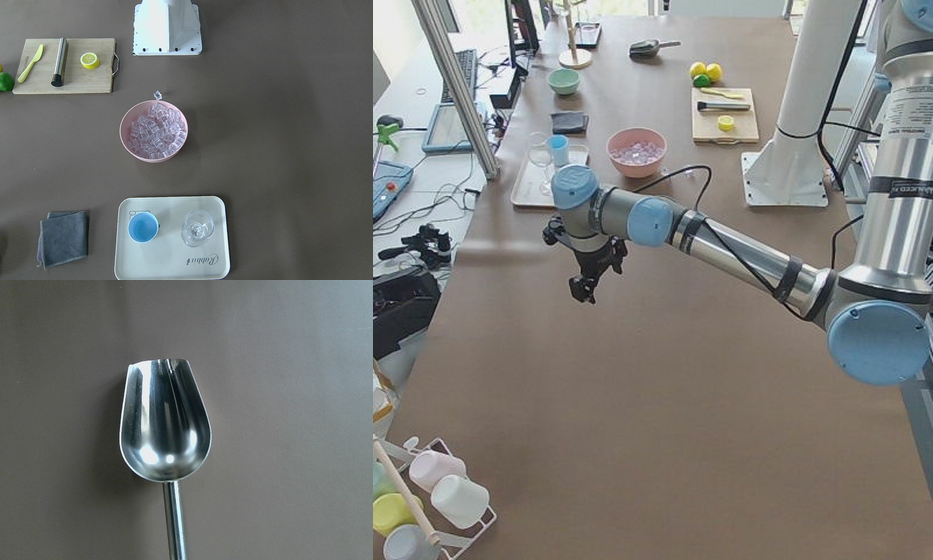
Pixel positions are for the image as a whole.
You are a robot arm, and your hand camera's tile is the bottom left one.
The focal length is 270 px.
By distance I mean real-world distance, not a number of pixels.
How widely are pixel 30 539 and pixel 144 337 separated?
0.27 metres

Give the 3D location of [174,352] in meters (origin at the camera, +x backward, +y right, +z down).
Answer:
(-0.331, -0.016, -0.082)

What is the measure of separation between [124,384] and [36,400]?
0.350 feet

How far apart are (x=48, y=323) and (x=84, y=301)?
0.169 feet

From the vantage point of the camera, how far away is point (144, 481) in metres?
0.32

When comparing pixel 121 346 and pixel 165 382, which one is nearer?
pixel 165 382

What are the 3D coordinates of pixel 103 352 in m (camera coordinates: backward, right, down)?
(-0.329, -0.102, -0.082)

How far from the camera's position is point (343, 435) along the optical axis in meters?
0.33

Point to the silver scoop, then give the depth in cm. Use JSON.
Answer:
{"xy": [165, 426], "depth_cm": 29.6}

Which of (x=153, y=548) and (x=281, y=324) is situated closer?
(x=153, y=548)

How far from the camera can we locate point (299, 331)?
33.7 cm

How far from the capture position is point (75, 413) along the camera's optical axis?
323 mm

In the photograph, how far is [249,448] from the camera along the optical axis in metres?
0.33

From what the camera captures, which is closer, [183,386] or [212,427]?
[183,386]

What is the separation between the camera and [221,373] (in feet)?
1.09

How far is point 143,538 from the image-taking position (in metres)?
0.31

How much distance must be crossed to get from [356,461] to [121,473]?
0.931ft

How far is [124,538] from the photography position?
12.34 inches
